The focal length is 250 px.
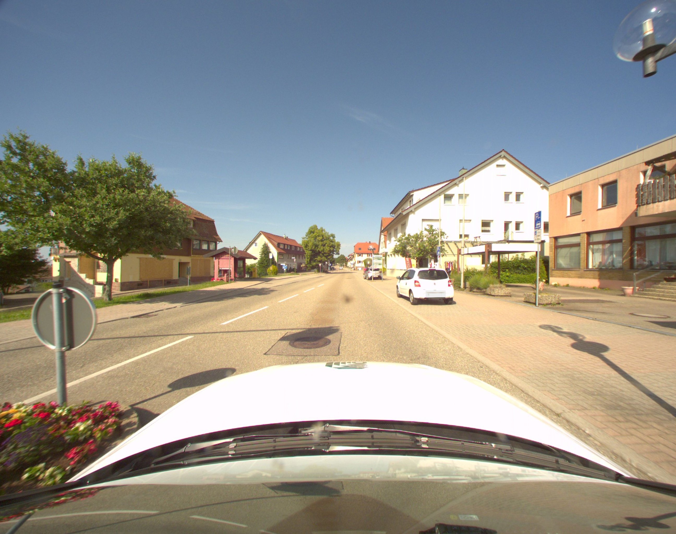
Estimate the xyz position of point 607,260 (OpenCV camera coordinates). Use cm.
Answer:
(1634, -29, 1559)

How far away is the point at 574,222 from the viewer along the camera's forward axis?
17.3 metres

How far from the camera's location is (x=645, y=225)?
1335cm

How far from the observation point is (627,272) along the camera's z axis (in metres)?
14.0

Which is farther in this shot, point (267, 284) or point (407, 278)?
point (267, 284)

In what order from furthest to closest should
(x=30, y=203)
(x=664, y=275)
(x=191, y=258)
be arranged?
(x=191, y=258), (x=664, y=275), (x=30, y=203)

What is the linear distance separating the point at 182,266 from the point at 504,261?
41672 mm

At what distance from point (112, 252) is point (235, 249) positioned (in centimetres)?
1201

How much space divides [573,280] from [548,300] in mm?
11496

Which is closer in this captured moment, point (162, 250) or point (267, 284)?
point (162, 250)

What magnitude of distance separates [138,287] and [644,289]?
143 ft

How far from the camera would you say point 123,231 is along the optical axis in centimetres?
1031

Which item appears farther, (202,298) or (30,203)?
(202,298)

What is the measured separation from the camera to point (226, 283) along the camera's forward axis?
22639 mm

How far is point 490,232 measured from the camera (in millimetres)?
26631

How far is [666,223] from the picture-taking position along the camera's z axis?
12.5m

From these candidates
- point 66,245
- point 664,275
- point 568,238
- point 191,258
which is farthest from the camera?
point 191,258

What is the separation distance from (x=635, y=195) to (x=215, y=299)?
20708 mm

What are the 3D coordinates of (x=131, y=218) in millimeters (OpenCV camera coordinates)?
(-8047, -1782, 9645)

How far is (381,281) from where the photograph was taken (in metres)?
25.1

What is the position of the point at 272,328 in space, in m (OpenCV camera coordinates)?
(-1.83, 1.63, 6.65)

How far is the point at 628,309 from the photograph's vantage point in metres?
8.56

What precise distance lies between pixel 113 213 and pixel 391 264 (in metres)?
30.1
